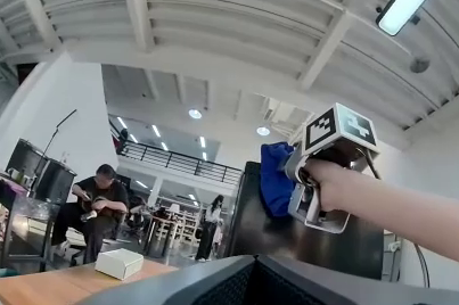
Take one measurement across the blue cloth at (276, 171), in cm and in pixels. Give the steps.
True size ~ 14.8 cm
Endpoints: (276, 144), (278, 216)
Size in the image = sqrt((278 - 276)**2 + (216 - 144)**2) = 72 px
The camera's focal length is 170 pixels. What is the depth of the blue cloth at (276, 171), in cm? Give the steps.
Depth = focal length * true size / size in the image = 170 * 14.8 / 72 = 34.9 cm
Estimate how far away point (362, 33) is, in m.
1.212
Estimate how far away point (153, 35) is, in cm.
149.0
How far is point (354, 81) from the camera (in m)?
1.744
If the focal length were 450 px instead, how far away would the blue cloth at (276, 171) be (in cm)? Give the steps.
Depth = focal length * true size / size in the image = 450 * 14.8 / 72 = 92.5 cm
